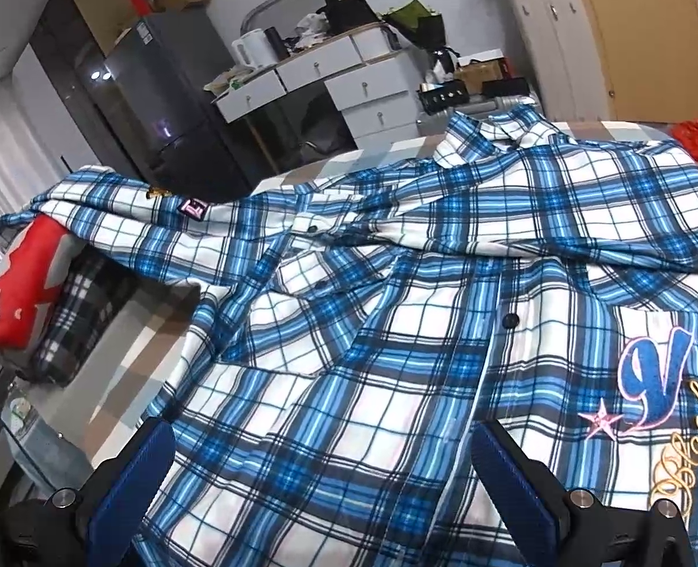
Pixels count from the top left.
[request] What's the camera's distance to pixel x=423, y=499?
[reply] 147 millimeters
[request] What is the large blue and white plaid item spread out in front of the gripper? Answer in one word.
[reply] Shirt
[request] How far away does pixel x=532, y=296 sit from the point where this was shot?
[reply] 210 millimeters
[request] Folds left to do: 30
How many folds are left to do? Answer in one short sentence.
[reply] There are 30 folds left to do.
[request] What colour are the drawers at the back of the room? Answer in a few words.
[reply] White
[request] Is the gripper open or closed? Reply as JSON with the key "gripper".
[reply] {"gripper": "open"}
[request] Need to know the nearer one: the bed at x=141, y=362 or pixel x=298, y=482.
[reply] pixel x=298, y=482
